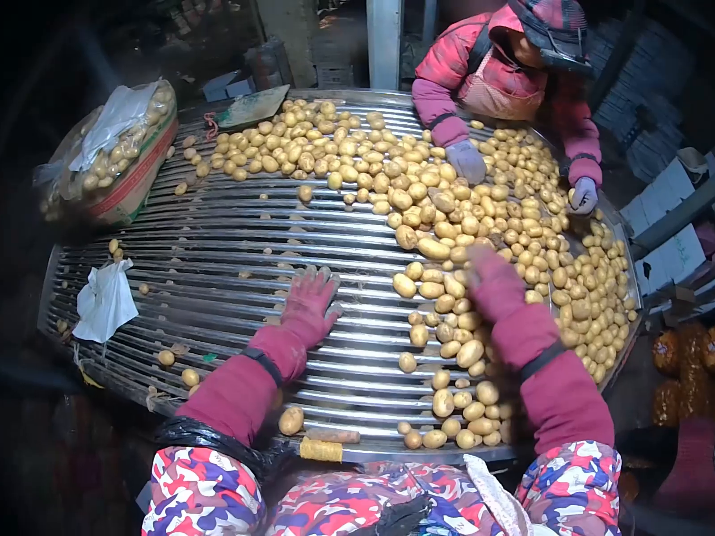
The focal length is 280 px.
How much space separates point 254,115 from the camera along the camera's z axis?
783mm

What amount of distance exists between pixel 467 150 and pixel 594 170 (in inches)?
13.46

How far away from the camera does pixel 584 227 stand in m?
0.596

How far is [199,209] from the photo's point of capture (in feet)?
2.221

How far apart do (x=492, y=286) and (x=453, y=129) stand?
44.8cm

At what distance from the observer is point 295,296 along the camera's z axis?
521 mm

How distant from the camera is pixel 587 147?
498 mm

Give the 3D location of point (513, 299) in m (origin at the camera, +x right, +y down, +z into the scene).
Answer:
(0.237, 0.044, 0.369)

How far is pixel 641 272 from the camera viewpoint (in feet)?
2.966

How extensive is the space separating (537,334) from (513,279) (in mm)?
102

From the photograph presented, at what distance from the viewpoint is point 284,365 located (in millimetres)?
401

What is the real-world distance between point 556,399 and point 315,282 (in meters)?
0.458

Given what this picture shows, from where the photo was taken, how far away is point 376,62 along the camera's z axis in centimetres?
74.0

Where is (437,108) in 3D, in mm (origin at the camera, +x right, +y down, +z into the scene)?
(199, -438, 632)

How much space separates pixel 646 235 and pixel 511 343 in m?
1.070

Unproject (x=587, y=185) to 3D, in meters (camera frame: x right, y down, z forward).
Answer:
(0.537, -0.222, 0.468)

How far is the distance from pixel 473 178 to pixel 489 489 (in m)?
0.651

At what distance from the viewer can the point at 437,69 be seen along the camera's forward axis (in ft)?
1.843
